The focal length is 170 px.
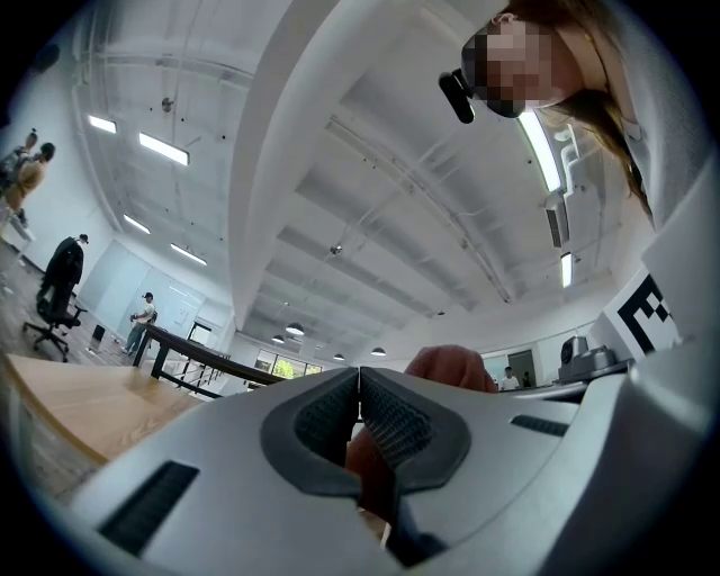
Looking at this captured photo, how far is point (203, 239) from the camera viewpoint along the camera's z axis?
4.109m

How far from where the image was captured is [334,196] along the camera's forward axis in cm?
278.5

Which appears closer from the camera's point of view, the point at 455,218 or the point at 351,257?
the point at 455,218

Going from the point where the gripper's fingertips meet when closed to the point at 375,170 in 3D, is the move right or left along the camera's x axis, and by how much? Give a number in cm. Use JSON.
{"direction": "right", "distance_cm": 24.6}

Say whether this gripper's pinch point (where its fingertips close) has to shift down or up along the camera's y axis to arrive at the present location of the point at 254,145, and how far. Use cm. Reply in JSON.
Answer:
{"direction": "up", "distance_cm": 99.9}

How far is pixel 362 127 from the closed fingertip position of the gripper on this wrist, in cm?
257.0

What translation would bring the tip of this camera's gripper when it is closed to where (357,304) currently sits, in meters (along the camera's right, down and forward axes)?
(-0.041, 0.581, 5.565)

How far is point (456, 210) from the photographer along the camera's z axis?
2418mm

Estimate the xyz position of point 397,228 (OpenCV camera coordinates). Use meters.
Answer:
(0.754, -1.082, 3.117)

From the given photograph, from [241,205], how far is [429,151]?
224.4 centimetres

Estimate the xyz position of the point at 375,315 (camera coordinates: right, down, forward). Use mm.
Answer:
(597, 1060, 5899)

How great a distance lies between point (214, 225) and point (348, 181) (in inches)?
152.86

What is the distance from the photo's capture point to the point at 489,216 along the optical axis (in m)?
2.335

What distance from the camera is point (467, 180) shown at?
6.525 feet

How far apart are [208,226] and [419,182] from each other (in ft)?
17.266

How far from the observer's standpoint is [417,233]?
3.103 m

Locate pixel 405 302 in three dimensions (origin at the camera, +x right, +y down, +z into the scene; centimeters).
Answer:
(144.9, 50.9, 508.4)

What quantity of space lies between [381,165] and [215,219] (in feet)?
14.007

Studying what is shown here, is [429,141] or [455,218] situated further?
[455,218]

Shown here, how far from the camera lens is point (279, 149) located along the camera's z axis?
1132 millimetres

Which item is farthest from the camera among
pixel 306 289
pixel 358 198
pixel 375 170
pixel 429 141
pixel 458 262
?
pixel 306 289

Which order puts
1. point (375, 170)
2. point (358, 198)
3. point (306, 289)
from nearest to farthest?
point (375, 170) < point (358, 198) < point (306, 289)

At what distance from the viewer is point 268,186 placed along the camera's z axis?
147.1 centimetres

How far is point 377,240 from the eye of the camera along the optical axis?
3324 mm

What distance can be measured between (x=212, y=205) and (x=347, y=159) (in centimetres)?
344.5

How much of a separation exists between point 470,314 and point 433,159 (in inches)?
190.56

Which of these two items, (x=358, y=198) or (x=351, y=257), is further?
(x=351, y=257)
